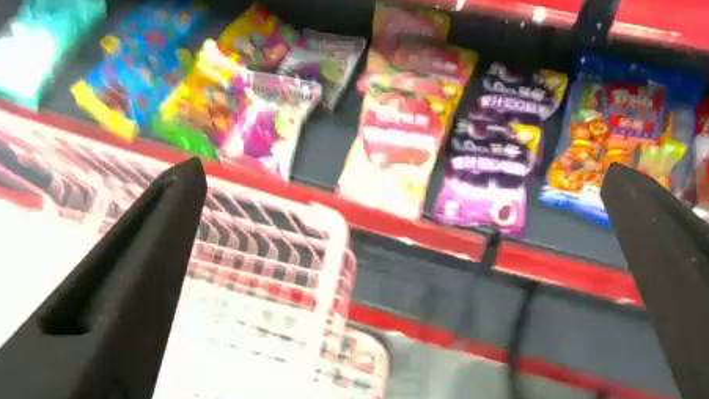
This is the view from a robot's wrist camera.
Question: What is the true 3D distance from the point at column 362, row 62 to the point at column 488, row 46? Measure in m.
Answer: 0.196 metres

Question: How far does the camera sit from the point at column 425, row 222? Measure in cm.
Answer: Its depth is about 67.0 centimetres.

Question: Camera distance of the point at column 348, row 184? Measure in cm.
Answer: 70.1 centimetres or so.

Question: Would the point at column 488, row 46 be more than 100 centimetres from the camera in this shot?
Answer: no

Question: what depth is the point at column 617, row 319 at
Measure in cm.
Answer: It's about 99.1 centimetres away.

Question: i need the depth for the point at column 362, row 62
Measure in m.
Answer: Its depth is about 0.817 metres.

